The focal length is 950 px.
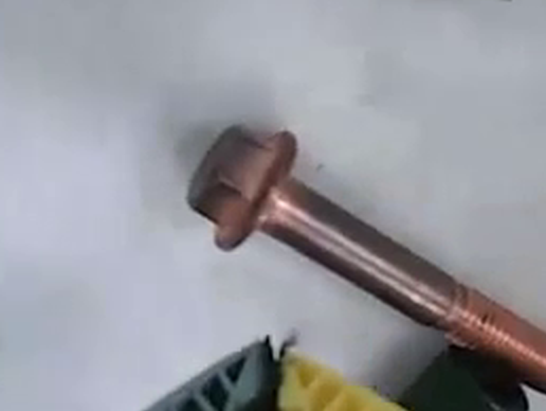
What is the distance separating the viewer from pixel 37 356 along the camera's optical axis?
181 millimetres

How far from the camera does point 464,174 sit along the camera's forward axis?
0.162m

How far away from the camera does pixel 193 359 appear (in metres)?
0.180

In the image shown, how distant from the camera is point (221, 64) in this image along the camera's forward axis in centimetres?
15.9

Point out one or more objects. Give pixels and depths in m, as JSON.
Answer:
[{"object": "copper bolt", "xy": [373, 259], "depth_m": 0.161}]

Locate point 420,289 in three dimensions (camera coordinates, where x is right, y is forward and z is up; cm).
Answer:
(2.5, 16.2, -1.4)

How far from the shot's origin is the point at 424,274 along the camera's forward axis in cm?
16.2

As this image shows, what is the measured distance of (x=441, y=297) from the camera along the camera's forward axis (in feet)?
0.533

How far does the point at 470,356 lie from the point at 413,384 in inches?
0.52

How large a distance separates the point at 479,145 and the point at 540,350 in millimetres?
39

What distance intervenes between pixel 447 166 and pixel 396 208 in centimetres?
1.2

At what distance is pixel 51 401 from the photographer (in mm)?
184

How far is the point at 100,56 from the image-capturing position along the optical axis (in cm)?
16.0

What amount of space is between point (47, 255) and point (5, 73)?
0.033 metres

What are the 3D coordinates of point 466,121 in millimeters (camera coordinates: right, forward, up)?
(32, 158, 14)
